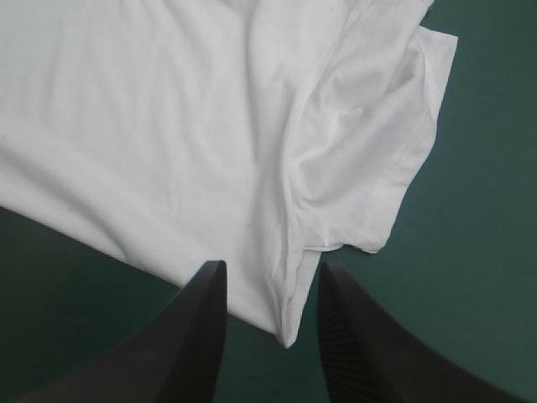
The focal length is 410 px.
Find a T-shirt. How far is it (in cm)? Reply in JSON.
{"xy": [254, 134], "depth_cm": 32.7}
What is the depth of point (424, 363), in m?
0.07
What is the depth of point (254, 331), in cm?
29.9
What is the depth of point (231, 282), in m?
0.30
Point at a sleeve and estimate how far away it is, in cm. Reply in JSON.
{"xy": [367, 125], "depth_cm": 31.0}
